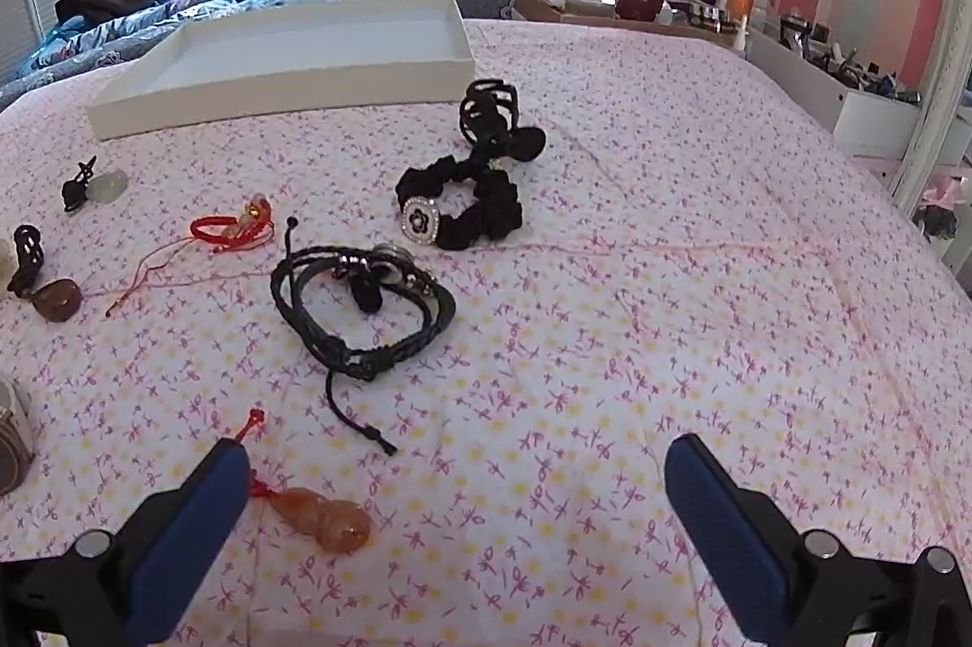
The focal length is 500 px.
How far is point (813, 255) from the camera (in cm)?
24.3
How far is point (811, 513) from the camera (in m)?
0.139
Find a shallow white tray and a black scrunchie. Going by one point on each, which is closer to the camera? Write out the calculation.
Shallow white tray: pixel (338, 52), depth: about 44.5 cm
Black scrunchie: pixel (492, 217), depth: about 23.4 cm
Depths: 23.4 < 44.5
Closer to the camera: black scrunchie
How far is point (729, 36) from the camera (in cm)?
62.5
